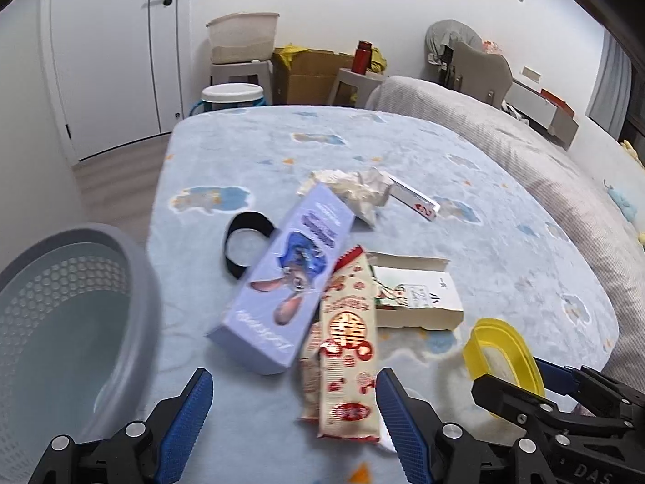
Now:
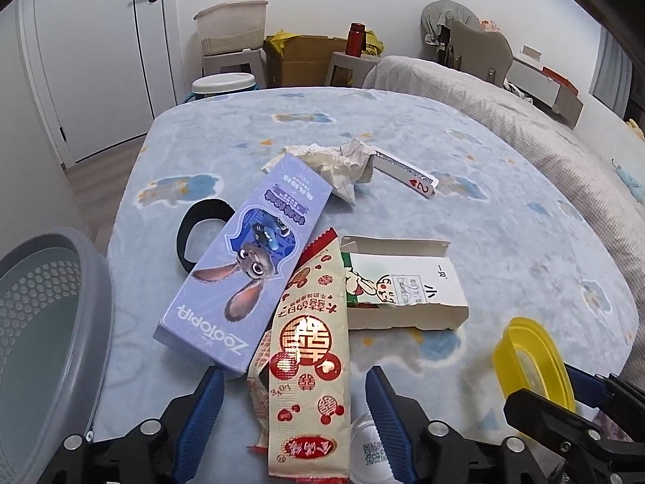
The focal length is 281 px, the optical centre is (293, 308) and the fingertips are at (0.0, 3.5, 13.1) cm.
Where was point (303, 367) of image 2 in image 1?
[347, 350]
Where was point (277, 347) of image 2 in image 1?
[326, 334]
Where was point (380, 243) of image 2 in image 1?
[395, 258]
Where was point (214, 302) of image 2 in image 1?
[265, 309]
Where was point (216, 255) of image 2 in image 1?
[267, 270]
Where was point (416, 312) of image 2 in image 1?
[424, 314]
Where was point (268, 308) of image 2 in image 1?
[307, 314]
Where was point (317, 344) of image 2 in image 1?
[356, 333]
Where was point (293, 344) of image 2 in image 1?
[338, 332]
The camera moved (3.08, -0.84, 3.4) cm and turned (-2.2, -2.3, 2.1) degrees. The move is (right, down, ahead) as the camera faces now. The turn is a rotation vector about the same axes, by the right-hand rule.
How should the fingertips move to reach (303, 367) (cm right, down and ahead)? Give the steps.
In image 1: (347, 350)
Lens distortion: small
Without the rotation = (347, 350) rotated by (2.2, 2.3, -2.1) degrees = (360, 337)
Disparity in x = 360 - 303 = 57 px
Pixels from centre = 360 - 293 = 67 px
Depth = (focal length × move right - pixels from centre × move ahead) / disparity = (281 × 3.08 - 67 × 3.4) / 57 = (865.48 - 227.8) / 57 = 637.68 / 57 = 11.2 cm
Right of the camera = (x - centre x) × depth / focal length = (303 - 293) × 11.2 / 281 = 0.4 cm
Down from the camera = (y - centre y) × depth / focal length = (367 - 308) × 11.2 / 281 = 2.4 cm
From the fingertips = (right, down, depth) - fingertips = (0.4, 2.4, 11.2) - (0.0, 3.5, 13.1) = (0.4, -1.1, -1.9) cm
Between the fingers? maybe
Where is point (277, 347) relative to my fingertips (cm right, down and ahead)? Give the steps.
In image 1: (326, 334)
Lens distortion: small
Without the rotation = (326, 334) rotated by (2.2, 2.3, -2.1) degrees = (338, 322)
Disparity in x = 338 - 277 = 61 px
Pixels from centre = 338 - 293 = 45 px
Depth = (focal length × move right - pixels from centre × move ahead) / disparity = (281 × 3.08 - 45 × 3.4) / 61 = (865.48 - 153) / 61 = 712.48 / 61 = 11.7 cm
Right of the camera = (x - centre x) × depth / focal length = (277 - 293) × 11.7 / 281 = -0.7 cm
Down from the camera = (y - centre y) × depth / focal length = (347 - 308) × 11.7 / 281 = 1.6 cm
From the fingertips = (right, down, depth) - fingertips = (-0.7, 1.6, 11.7) - (0.0, 3.5, 13.1) = (-0.7, -1.9, -1.4) cm
Between the fingers? no
